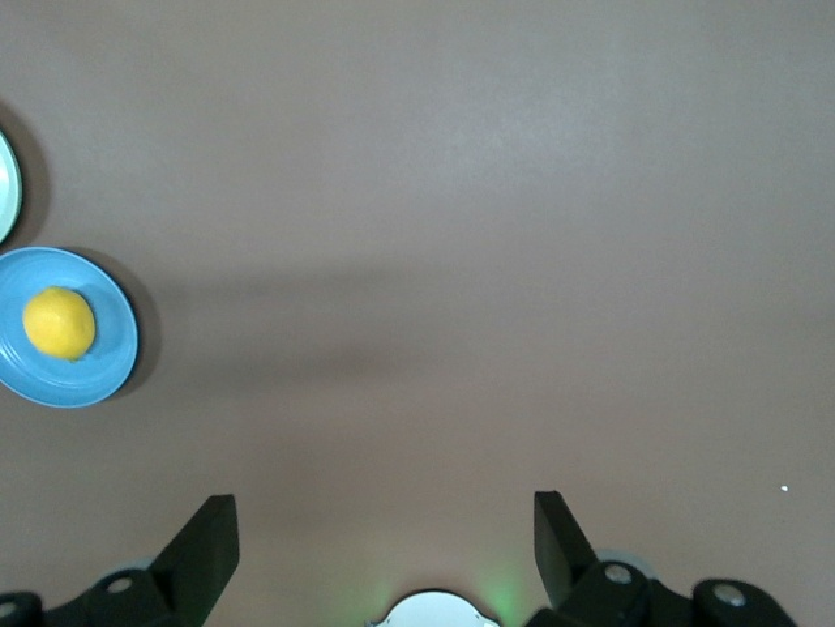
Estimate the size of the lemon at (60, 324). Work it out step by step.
Physical size ≈ 7.0 cm
Opposite edges: (37, 348), (84, 301)
Size in pixels = √((84 − 37)² + (348 − 301)²) = 66 px
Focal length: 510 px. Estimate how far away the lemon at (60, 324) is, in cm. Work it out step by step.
Distance from the camera = focal length × physical size / size in pixels = 510 × 7.0 / 66 = 54.1 cm
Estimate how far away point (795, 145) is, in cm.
55.3
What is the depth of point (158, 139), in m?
0.565
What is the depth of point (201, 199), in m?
0.580
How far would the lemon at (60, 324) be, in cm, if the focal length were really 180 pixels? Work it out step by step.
Distance from the camera = focal length × physical size / size in pixels = 180 × 7.0 / 66 = 19.1 cm
